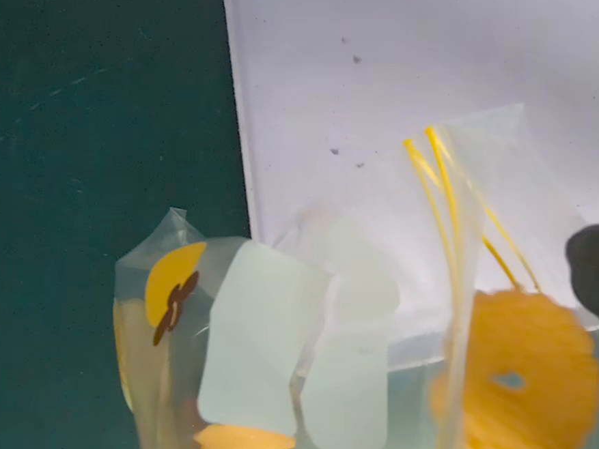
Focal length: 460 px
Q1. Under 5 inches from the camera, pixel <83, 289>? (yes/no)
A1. no

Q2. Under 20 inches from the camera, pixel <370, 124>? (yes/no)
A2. yes

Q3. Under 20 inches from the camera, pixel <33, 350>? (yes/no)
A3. yes

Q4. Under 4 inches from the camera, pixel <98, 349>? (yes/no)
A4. no

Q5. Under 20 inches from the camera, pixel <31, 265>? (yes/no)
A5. yes

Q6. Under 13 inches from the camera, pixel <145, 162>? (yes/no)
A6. yes

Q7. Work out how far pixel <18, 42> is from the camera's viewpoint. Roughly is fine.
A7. ~9 inches

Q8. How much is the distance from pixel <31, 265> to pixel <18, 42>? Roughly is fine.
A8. ~3 inches

